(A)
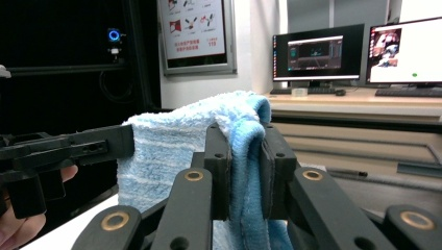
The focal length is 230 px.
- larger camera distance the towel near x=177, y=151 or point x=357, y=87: point x=357, y=87
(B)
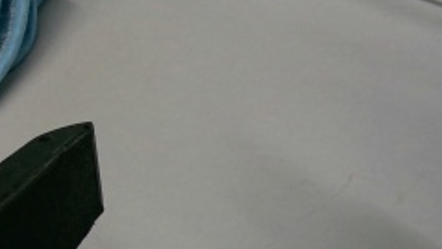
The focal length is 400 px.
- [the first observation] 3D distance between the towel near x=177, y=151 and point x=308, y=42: 1.75m
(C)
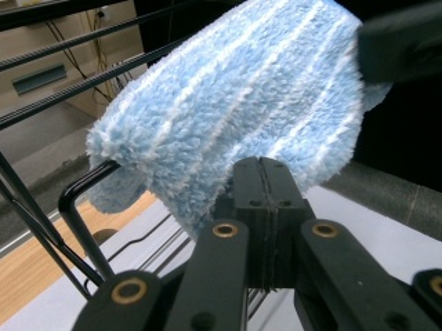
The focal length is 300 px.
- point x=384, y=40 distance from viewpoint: 0.12m
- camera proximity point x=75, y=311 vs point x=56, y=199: point x=75, y=311
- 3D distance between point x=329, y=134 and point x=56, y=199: 1.36m
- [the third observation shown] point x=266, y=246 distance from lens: 0.08m
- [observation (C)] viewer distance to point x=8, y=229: 1.14m
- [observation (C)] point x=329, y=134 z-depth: 0.12m
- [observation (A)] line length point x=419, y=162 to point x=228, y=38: 1.27m
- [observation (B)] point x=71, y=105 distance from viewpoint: 0.21m
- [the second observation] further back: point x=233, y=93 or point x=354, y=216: point x=233, y=93
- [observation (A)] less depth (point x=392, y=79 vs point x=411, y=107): point x=411, y=107
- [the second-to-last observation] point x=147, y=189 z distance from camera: 0.17m
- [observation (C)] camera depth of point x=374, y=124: 1.13m
